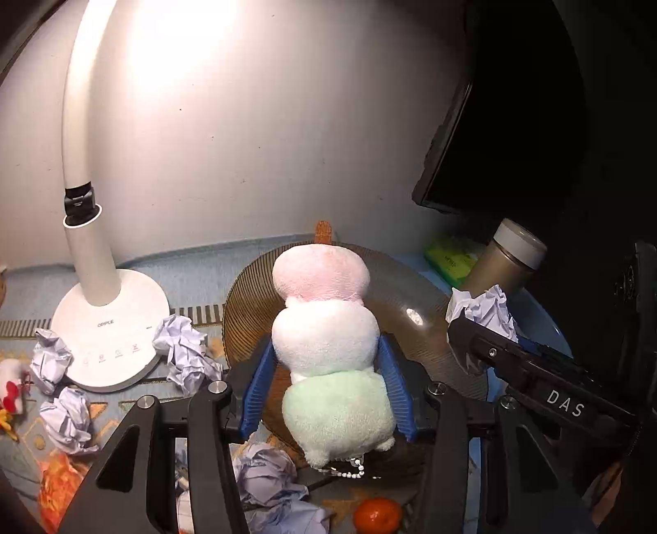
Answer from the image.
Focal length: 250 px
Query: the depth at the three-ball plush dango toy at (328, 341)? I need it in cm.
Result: 11.0
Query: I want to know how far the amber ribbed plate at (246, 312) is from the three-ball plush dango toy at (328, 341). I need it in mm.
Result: 127
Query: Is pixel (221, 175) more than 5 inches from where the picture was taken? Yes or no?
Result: yes
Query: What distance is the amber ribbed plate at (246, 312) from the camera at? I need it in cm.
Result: 21.5
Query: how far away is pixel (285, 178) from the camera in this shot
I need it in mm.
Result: 298
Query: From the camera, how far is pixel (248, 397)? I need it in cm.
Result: 7.6
